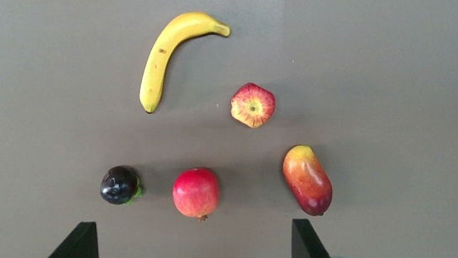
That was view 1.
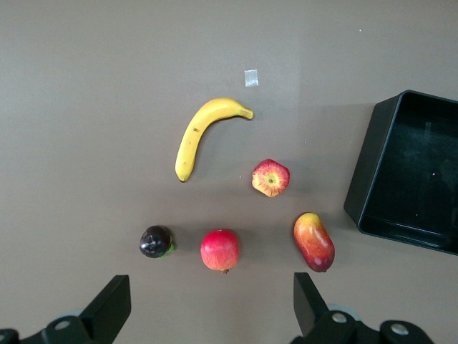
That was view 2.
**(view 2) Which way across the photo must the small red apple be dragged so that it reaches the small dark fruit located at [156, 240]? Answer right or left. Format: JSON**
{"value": "left"}

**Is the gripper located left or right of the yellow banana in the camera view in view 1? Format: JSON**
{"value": "right"}

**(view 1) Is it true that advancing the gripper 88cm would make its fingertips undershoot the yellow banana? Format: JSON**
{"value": false}

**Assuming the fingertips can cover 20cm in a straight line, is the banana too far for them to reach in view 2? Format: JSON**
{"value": true}

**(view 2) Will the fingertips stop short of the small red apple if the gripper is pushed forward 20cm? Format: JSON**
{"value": true}

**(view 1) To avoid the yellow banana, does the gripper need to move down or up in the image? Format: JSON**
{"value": "down"}

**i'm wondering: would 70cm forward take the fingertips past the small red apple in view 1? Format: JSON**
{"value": true}

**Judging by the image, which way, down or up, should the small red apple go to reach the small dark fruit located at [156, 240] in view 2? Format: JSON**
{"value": "down"}

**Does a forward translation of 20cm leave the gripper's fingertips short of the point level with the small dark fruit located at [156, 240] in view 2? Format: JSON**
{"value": true}

